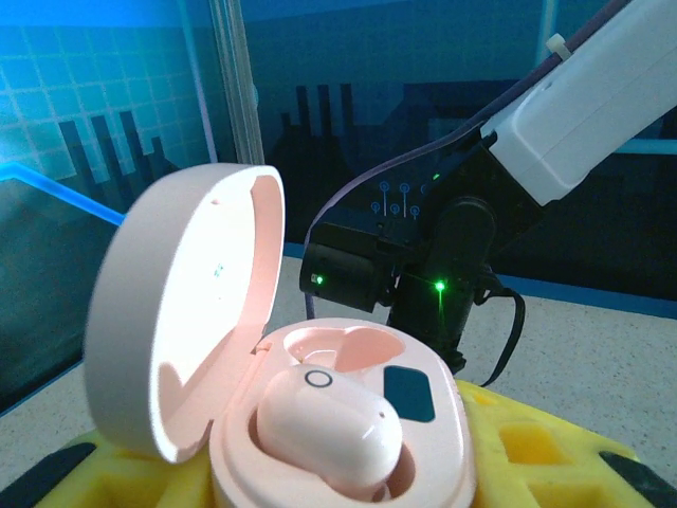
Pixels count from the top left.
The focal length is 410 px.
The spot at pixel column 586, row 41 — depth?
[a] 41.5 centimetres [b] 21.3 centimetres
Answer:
b
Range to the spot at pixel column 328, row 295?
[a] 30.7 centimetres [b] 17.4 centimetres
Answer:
a
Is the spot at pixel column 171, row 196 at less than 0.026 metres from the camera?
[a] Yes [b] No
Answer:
b
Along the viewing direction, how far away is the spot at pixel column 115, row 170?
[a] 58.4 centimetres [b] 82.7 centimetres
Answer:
a
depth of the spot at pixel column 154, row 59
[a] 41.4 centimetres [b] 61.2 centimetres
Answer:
b
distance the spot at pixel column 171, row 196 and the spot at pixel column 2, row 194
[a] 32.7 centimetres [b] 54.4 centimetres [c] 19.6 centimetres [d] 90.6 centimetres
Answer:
b
